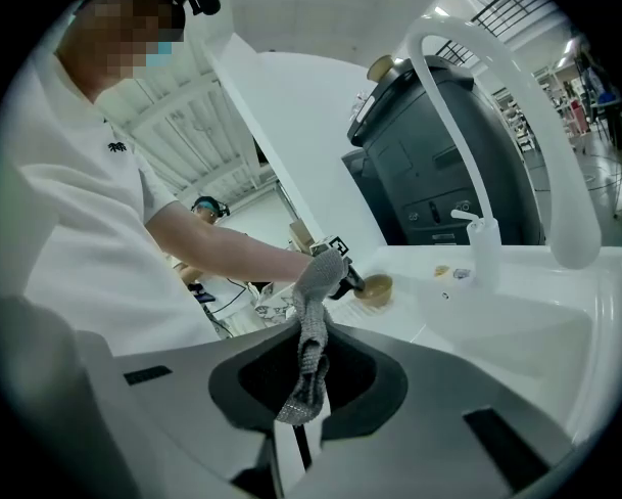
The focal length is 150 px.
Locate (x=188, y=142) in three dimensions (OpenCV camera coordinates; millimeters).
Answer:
(-1637, -1422, 1489)

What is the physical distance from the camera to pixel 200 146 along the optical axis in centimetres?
170.2

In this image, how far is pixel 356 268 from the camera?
1.985 ft

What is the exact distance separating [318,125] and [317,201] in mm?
370

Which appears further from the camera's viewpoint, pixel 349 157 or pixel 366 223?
pixel 349 157

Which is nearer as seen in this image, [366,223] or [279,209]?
[366,223]

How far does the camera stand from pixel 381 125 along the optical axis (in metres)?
0.475

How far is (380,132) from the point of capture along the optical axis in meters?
0.503

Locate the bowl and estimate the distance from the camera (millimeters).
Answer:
(375,288), 430 millimeters

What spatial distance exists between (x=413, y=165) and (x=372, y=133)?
9.08 inches

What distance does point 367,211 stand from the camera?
2.055 feet

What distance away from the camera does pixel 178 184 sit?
2061 millimetres

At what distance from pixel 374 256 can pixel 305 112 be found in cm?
71.3

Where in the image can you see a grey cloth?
(316, 298)

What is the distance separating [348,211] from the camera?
0.611 m

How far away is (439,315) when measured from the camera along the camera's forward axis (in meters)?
0.285

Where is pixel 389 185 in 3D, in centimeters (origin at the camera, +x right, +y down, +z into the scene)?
(36.4, -29.7, 63.9)

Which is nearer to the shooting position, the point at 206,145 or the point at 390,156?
the point at 390,156

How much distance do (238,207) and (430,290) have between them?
3.785 meters
